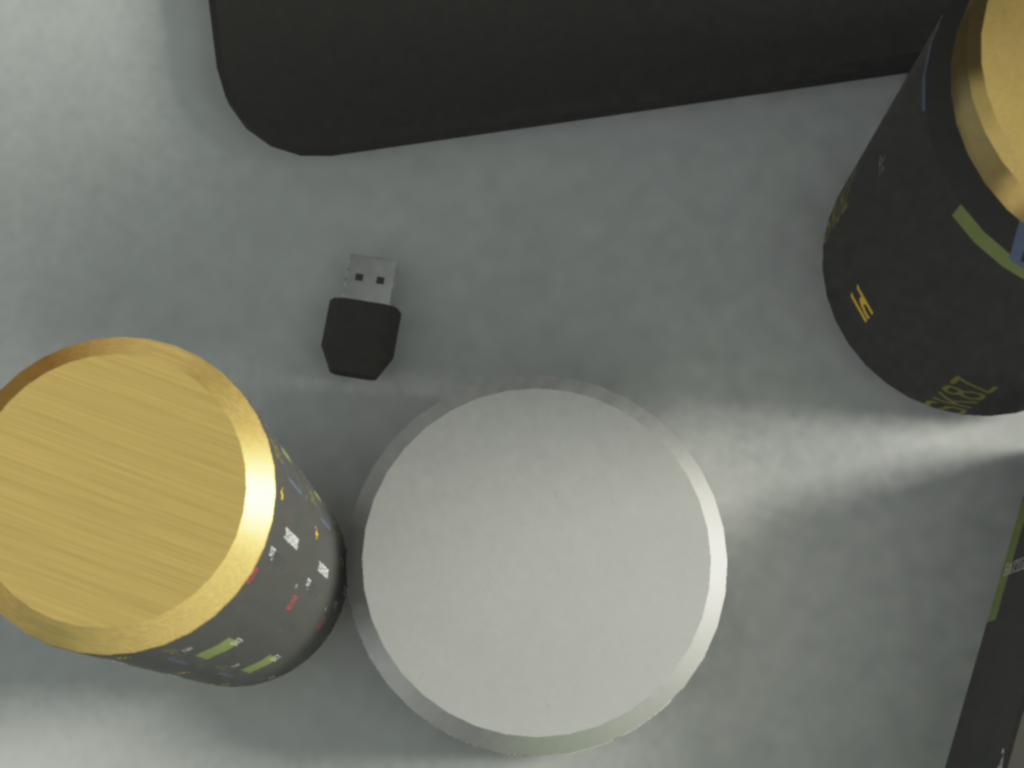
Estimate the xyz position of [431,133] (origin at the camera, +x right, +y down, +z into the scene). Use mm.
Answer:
(-20, -63, 419)

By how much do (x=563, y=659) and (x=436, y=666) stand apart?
1.09 inches

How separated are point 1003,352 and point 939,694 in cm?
9.3

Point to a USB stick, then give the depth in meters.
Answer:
(363, 320), 0.406 meters

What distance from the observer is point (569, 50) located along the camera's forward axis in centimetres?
42.2

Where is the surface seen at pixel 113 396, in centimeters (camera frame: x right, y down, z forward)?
(-6.6, 0.2, 27.5)

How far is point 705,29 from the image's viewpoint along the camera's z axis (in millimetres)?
423

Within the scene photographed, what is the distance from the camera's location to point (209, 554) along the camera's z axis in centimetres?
27.0

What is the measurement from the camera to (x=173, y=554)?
27.0cm

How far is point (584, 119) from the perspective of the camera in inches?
16.77

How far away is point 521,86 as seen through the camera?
16.51 inches

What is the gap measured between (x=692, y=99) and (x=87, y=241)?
6.18 inches

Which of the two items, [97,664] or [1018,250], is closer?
[1018,250]

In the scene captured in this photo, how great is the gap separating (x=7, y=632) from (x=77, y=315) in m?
0.08

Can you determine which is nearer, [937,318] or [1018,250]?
[1018,250]

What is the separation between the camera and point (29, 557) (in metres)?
0.27

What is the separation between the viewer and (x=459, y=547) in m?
0.37

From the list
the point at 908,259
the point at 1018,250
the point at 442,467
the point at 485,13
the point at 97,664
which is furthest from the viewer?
the point at 485,13
